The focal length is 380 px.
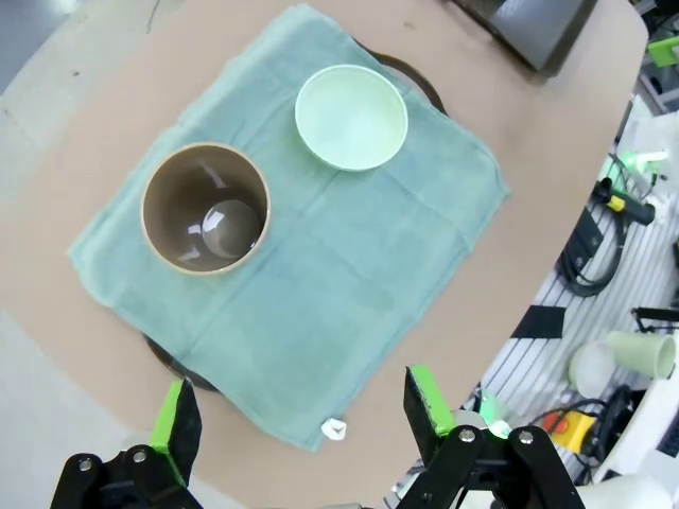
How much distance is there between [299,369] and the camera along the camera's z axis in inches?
15.79

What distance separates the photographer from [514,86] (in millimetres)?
459

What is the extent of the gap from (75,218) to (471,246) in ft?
1.530

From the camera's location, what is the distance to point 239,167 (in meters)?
0.270

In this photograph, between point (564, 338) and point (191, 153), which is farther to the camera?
point (564, 338)

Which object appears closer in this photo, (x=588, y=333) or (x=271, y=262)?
(x=271, y=262)

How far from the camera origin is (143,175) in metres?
0.376

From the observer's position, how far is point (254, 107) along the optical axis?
0.393 meters

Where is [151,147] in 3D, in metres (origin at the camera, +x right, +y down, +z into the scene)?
(-0.201, -0.129, 0.386)

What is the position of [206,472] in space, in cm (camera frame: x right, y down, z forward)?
(-14.8, 24.9, 39.5)

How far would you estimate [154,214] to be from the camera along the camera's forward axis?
250 mm

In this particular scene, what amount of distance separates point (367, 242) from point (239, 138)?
18.0 centimetres

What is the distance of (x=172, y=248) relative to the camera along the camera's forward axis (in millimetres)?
272

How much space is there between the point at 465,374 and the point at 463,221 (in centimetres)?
19.0

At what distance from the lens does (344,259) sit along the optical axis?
1.356 feet

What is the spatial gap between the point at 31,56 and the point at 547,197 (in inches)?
52.51

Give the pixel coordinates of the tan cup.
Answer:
(205, 209)

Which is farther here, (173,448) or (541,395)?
(541,395)
